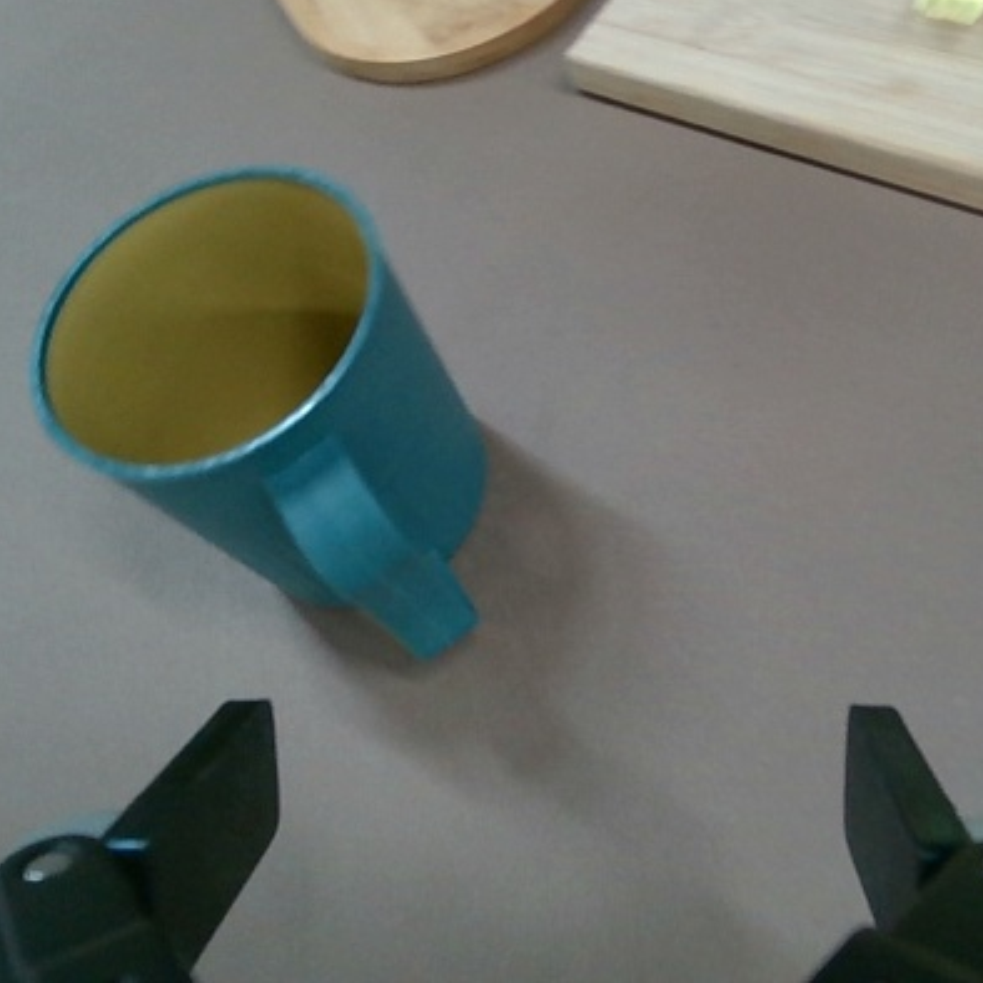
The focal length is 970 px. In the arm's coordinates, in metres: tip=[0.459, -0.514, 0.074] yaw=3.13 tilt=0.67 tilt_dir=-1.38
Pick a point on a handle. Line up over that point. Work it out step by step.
Handle: at (368, 560)
Spot straight below the gripper: (637, 831)
Gap right in the image ~ -0.044 m
Gap up in the image ~ 0.043 m
Image right, in the arm's axes = (cos(yaw), sin(yaw)) = (cos(3.13), sin(3.13)) = (-1.000, 0.012)
Image up, in the arm's axes = (-sin(yaw), cos(yaw)) = (-0.012, -1.000)
Move = gap right * image right + gap up * image up = -0.044 * (-1.000, 0.012) + 0.043 * (-0.012, -1.000) = (0.043, -0.044) m
Target = tip + move = (0.459, -0.514) + (0.043, -0.044) = (0.502, -0.558) m
Length of the move = sqrt(0.043**2 + (-0.044)**2) = 0.062 m
Lined up before moving (within 0.02 m)? 0.062 >= 0.02, so no
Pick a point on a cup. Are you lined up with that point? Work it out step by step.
Cup: at (233, 358)
Spot straight below the gripper: (637, 831)
Gap right in the image ~ -0.101 m
Gap up in the image ~ 0.118 m
Image right, in the arm's axes = (cos(yaw), sin(yaw)) = (cos(3.13), sin(3.13)) = (-1.000, 0.012)
Image up, in the arm's axes = (-sin(yaw), cos(yaw)) = (-0.012, -1.000)
Move = gap right * image right + gap up * image up = -0.101 * (-1.000, 0.012) + 0.118 * (-0.012, -1.000) = (0.100, -0.119) m
Target = tip + move = (0.459, -0.514) + (0.100, -0.119) = (0.559, -0.633) m
Length of the move = sqrt(0.100**2 + (-0.119)**2) = 0.155 m
Lined up (within 0.02 m)? 0.155 >= 0.02, so no
